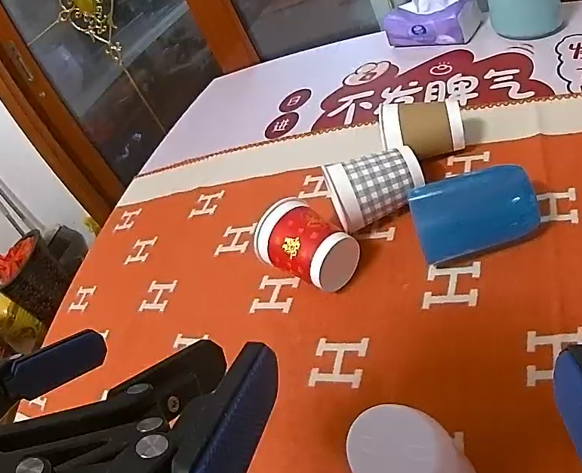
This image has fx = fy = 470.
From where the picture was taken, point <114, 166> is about 1.46 m away.
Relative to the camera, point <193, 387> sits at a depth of 0.16 m.
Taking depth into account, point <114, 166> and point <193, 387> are 1.45 m apart.
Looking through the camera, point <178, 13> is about 0.99 m away.
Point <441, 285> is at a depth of 0.38 m.
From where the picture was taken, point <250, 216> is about 0.57 m away.
